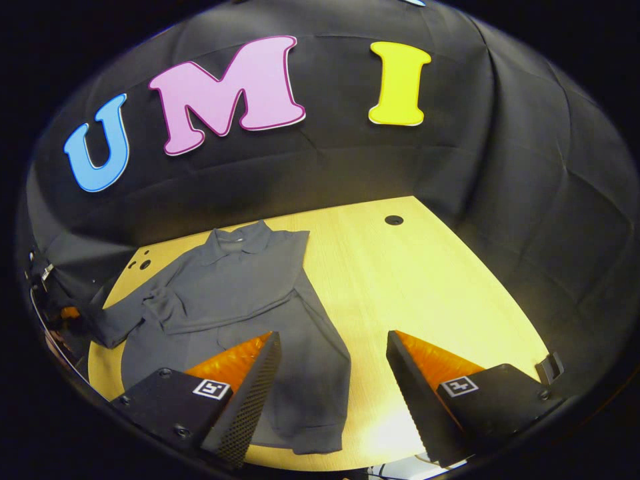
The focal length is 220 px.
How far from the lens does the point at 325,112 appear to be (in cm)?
40.9

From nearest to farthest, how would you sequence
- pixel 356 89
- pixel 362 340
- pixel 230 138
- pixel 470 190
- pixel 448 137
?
pixel 362 340 → pixel 356 89 → pixel 230 138 → pixel 448 137 → pixel 470 190

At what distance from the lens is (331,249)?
1.684 ft

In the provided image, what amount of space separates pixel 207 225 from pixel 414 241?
25.17 inches

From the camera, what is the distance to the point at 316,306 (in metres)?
0.35

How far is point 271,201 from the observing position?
2.031ft

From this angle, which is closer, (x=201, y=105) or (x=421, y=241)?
(x=201, y=105)

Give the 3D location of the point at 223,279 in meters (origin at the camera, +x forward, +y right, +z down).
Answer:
(0.456, -0.226, 0.103)

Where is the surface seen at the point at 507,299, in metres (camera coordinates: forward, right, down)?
(0.284, 0.370, 0.130)

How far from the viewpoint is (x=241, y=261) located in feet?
1.67

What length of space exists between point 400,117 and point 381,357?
0.59 meters

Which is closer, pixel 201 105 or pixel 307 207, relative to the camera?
pixel 201 105

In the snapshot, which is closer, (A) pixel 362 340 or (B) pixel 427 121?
(A) pixel 362 340

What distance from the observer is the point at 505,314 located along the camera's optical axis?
0.856 ft

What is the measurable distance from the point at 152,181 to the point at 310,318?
23.02 inches

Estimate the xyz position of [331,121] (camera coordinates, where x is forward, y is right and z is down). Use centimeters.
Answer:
(43.2, 2.3, -31.6)

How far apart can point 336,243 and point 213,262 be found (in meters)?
0.33

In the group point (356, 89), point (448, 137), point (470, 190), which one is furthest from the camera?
point (470, 190)

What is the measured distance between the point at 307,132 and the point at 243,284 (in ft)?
1.38

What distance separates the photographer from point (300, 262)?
454 millimetres

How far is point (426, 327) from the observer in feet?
0.97

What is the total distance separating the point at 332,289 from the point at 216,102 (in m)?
0.53

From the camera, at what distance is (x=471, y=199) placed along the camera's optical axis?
57.3 centimetres
